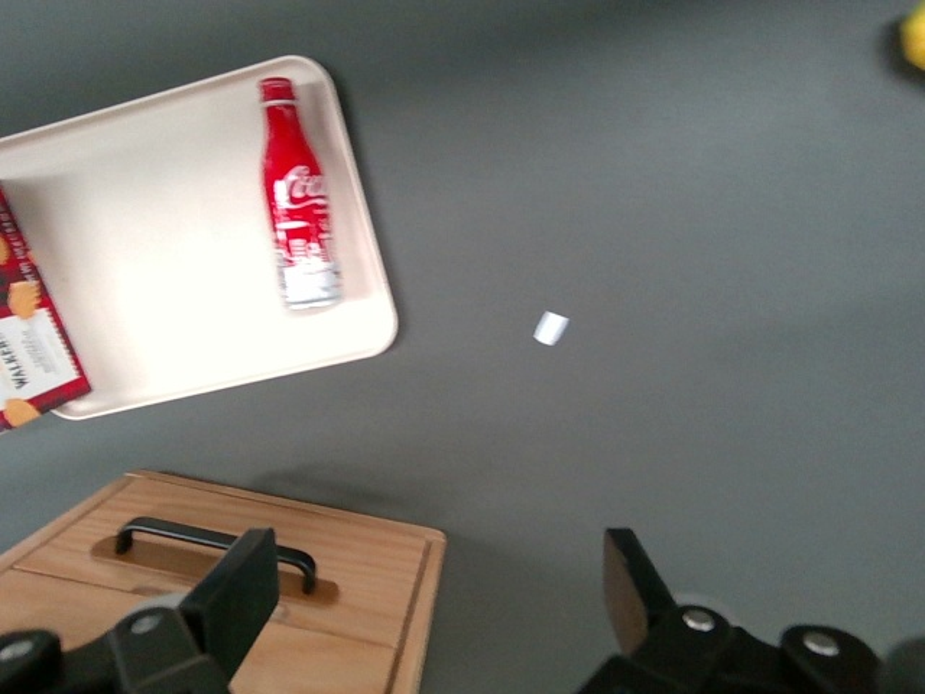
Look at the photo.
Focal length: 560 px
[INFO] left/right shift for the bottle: Left 13.9 cm
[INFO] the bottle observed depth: 46.7 cm
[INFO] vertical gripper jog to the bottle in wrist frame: Up 15.6 cm
